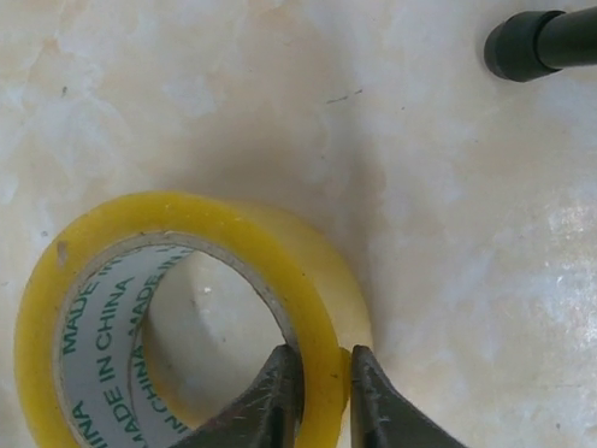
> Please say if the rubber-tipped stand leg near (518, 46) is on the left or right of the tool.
right
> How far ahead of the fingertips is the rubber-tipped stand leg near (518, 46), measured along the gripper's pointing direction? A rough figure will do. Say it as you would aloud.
six centimetres
